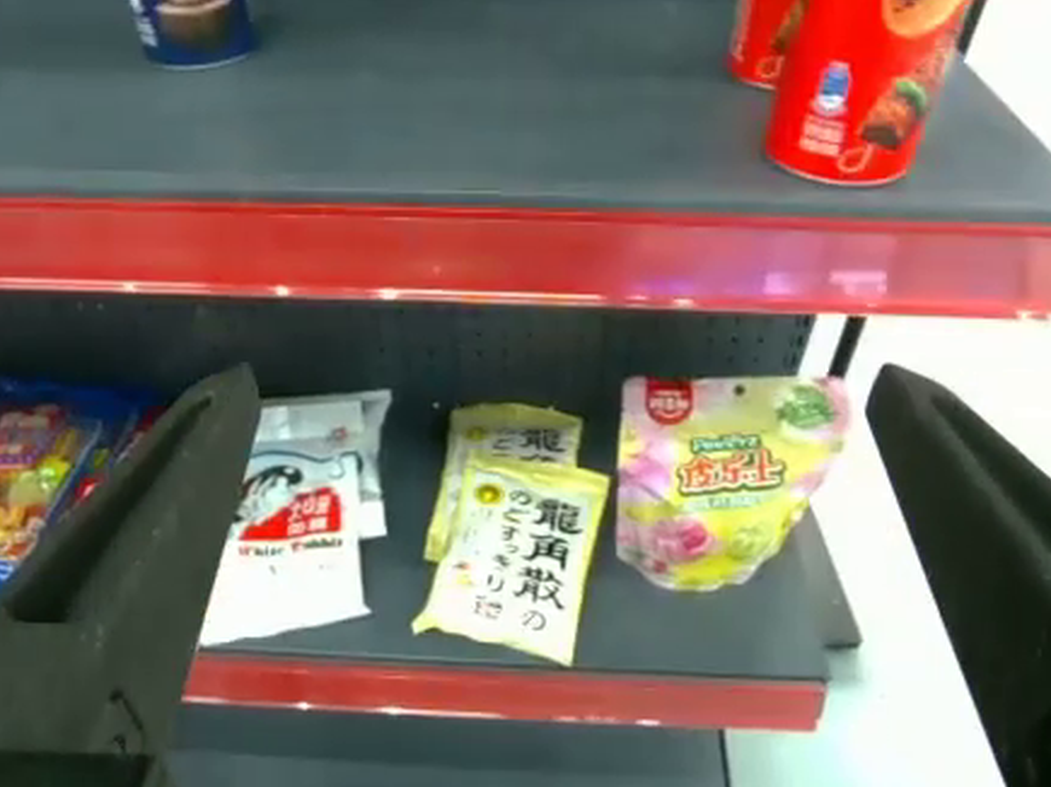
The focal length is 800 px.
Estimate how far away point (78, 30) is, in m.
0.526
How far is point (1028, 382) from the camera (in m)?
1.743
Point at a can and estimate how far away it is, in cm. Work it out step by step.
Location: (873, 47)
Endpoints: (791, 51), (936, 97)
Apparent size = √((936 − 791)² + (97 − 51)²) = 152 px
Physical size ≈ 6.1 cm
Distance from the camera = focal length × physical size / apparent size = 800 × 6.1 / 152 = 32.1 cm
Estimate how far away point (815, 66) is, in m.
0.322
